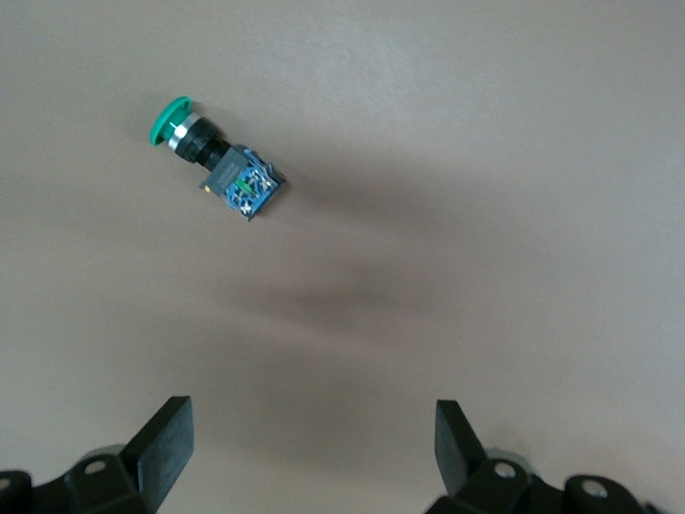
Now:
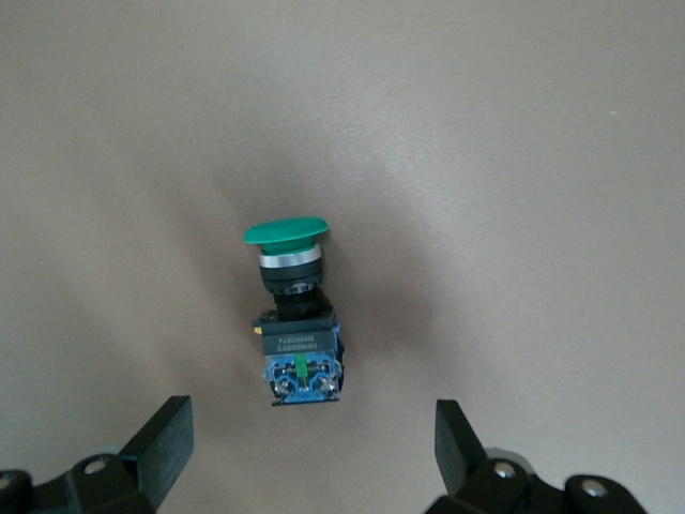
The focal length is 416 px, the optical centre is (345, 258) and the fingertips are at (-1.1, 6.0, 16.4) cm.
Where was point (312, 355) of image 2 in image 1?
[242, 174]
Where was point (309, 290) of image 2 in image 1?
[209, 141]
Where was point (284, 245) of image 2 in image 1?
[172, 126]
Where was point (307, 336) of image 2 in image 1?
[230, 165]
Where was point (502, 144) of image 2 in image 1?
out of view
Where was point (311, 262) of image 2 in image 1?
[195, 123]
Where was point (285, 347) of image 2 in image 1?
[225, 182]
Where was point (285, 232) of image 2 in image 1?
[164, 117]
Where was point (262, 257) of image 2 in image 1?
[169, 144]
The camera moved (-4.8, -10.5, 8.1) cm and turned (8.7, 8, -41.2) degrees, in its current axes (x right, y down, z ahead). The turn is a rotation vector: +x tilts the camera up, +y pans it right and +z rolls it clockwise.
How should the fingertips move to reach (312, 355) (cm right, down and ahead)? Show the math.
In image 1: (242, 174)
Lens distortion: small
Without the rotation = (242, 174) rotated by (-8.7, -8, 41.2) degrees = (248, 165)
Parallax in y = 165 - 355 = -190 px
Pixels from centre = 165 - 258 = -93 px
Depth = (focal length * move down - pixels from centre * move ahead) / parallax = (416 * (-10.5) - (-93) * 8.1) / (-190) = (-4368 - (-753.3)) / (-190) = -3614.7 / (-190) = 19.0 cm
Right of the camera = (x - centre x) * depth / focal length = (312 - 345) * 19.0 / 416 = -1.5 cm
Down from the camera = (y - centre y) * depth / focal length = (355 - 258) * 19.0 / 416 = 4.4 cm
Offset = (right, down, depth) - fingertips = (-1.5, 4.4, 19.0) - (-1.1, 6.0, 16.4) = (-0.4, -1.6, 2.6) cm
Is that point where the fingertips would close? no
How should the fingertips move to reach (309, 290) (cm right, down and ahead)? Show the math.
In image 1: (209, 141)
Lens distortion: small
Without the rotation = (209, 141) rotated by (-8.7, -8, 41.2) degrees = (245, 119)
Parallax in y = 119 - 290 = -171 px
Pixels from centre = 119 - 258 = -139 px
Depth = (focal length * move down - pixels from centre * move ahead) / parallax = (416 * (-10.5) - (-139) * 8.1) / (-171) = (-4368 - (-1125.9)) / (-171) = -3242.1 / (-171) = 19.0 cm
Right of the camera = (x - centre x) * depth / focal length = (309 - 345) * 19.0 / 416 = -1.6 cm
Down from the camera = (y - centre y) * depth / focal length = (290 - 258) * 19.0 / 416 = 1.5 cm
Offset = (right, down, depth) - fingertips = (-1.6, 1.5, 19.0) - (-1.1, 6.0, 16.4) = (-0.5, -4.5, 2.6) cm
Is that point where the fingertips would close? no
